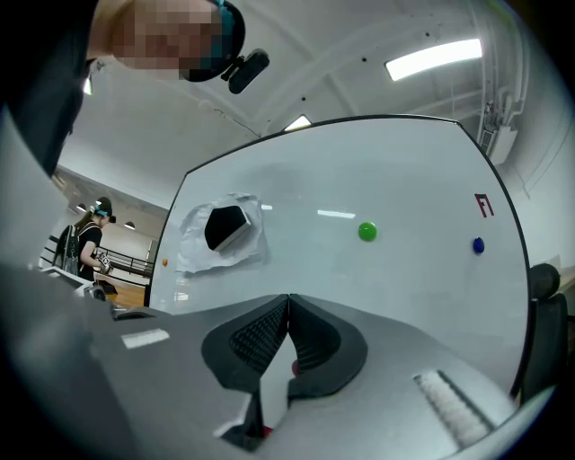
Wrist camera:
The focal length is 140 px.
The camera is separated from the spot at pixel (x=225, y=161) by 46.7 cm.
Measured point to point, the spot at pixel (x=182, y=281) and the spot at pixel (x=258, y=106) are 263.3 cm apart.
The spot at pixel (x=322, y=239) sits 23.4 cm from the camera.
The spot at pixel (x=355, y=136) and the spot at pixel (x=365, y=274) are 33.8 cm apart.
